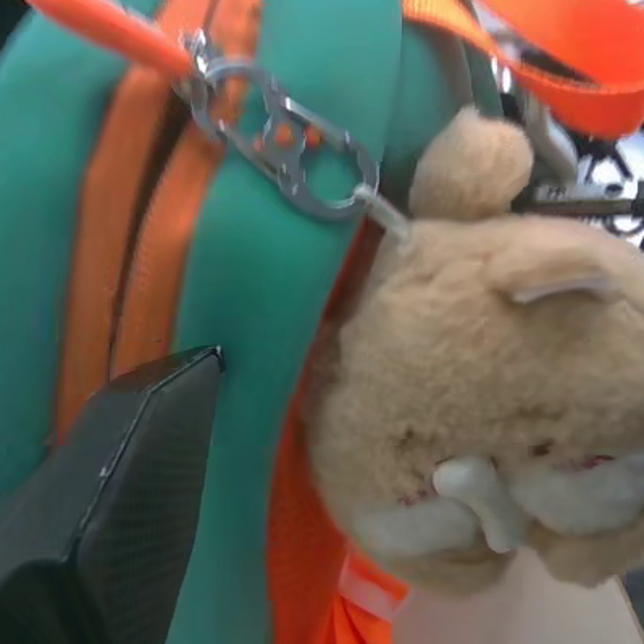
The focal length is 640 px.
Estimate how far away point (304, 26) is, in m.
0.108
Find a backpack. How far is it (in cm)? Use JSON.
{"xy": [121, 231], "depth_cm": 10.2}
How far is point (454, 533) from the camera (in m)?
0.112
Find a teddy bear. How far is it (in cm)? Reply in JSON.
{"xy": [491, 409], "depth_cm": 10.0}
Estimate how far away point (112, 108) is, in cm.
10.1
